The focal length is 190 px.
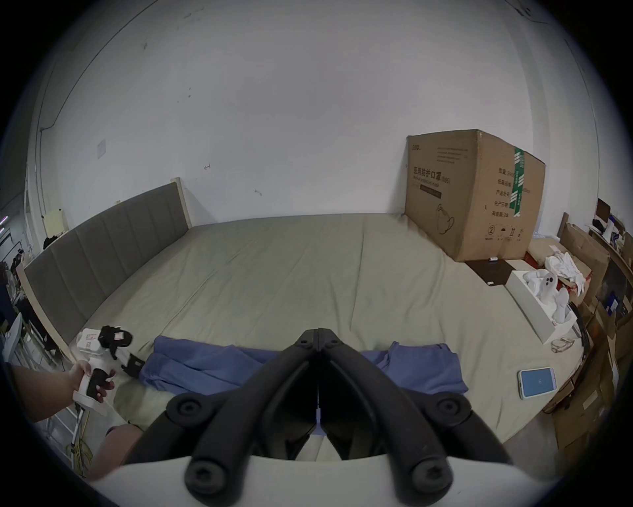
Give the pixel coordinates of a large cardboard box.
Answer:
(473, 193)

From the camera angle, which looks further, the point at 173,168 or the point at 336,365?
the point at 173,168

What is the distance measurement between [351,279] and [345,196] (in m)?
0.689

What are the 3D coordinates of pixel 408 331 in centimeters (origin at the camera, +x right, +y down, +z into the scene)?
(20.8, 17.5, 36.7)

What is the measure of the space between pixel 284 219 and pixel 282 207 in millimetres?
108

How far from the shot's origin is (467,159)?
1.491 ft

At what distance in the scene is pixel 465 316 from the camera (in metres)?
0.369

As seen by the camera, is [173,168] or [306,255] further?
[173,168]

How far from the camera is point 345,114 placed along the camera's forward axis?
85.2cm

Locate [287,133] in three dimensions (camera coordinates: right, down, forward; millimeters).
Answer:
(-163, -686, 917)

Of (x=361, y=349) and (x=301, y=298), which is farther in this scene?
(x=301, y=298)

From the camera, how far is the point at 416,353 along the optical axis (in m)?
0.288

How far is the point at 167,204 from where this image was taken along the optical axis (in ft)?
3.020

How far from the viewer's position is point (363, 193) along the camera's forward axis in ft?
3.534

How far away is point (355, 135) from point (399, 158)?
296 millimetres

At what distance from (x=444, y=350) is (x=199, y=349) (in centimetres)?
52.0

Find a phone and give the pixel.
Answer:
(536, 383)

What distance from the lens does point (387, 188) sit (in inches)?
41.54

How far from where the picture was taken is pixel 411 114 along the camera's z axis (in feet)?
2.655
